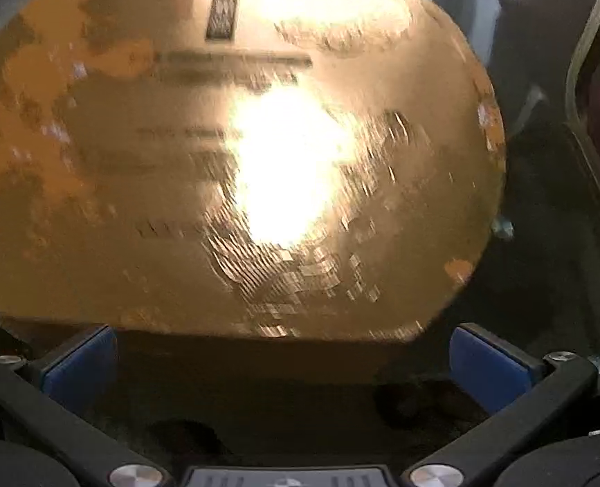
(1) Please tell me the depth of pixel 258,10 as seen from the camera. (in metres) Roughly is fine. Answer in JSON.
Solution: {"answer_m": 0.32}
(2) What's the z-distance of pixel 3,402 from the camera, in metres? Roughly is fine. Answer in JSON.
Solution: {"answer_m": 0.08}
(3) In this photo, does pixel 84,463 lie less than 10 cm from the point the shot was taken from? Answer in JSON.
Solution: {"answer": true}
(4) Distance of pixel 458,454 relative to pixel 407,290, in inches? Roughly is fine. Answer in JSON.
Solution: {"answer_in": 7}
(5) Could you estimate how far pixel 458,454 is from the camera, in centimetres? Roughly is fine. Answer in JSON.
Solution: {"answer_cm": 7}
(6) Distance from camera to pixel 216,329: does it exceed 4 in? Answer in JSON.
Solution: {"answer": true}
